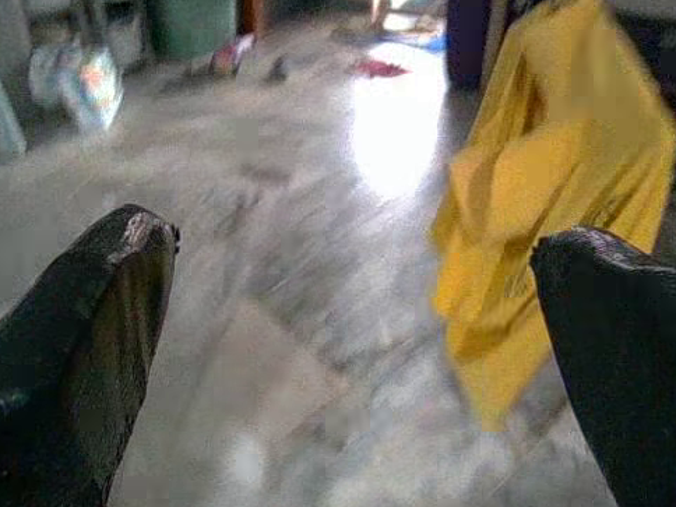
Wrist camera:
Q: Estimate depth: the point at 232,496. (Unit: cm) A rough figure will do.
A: The depth is 91cm.
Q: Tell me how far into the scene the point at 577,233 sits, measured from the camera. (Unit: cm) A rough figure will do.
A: Looks like 10cm.
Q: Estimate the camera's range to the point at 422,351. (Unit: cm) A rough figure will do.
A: Maybe 117cm.
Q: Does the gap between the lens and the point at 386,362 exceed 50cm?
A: yep
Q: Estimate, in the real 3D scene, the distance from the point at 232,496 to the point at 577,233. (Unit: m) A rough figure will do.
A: ~0.92m
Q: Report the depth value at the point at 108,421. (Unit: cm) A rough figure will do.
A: The point at 108,421 sits about 7cm away.
